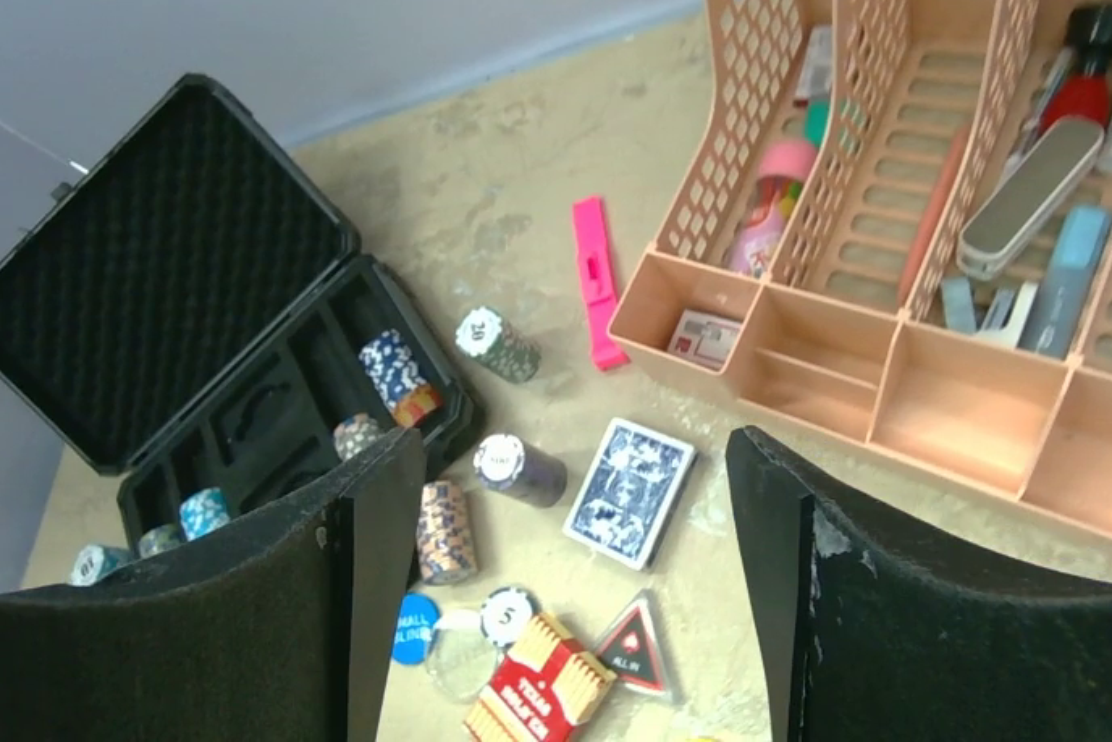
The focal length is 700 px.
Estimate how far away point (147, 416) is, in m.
0.666
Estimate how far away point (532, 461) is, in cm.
47.7
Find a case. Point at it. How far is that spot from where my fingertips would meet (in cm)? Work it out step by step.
Where the fingertips would meet: pixel (574, 437), depth ~ 15.0 cm
Case: pixel (176, 314), depth ~ 65.6 cm
Ahead = object depth - fingertip depth = 65.6 - 15.0 = 50.6 cm
Right of the fingertips ~ -37.9 cm
Down from the fingertips ~ -6.3 cm
Distance = sqrt(ahead**2 + right**2 + down**2) = sqrt(50.6**2 + (-37.9)**2 + (-6.3)**2) = 63.5 cm
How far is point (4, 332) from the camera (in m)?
0.649
